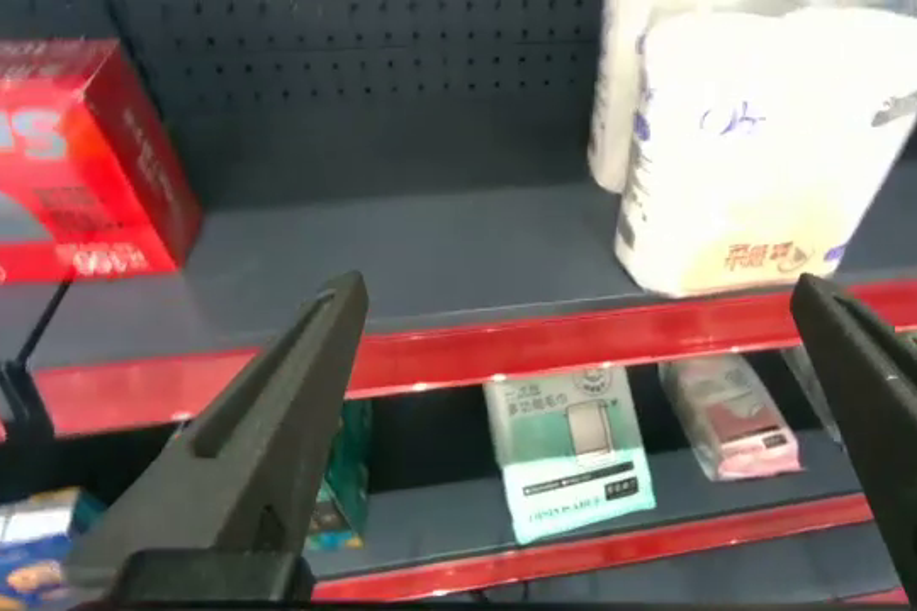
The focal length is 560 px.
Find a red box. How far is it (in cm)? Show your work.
Pixel: (97, 206)
Edges: (99, 41), (99, 275)
Size in pixels = 275 − 41 = 234 px
Physical size ≈ 13.4 cm
Depth = focal length × physical size ÷ size in pixels = 560 × 13.4 ÷ 234 = 32.1 cm
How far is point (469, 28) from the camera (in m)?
0.479
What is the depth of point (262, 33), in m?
0.458
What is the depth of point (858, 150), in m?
0.308
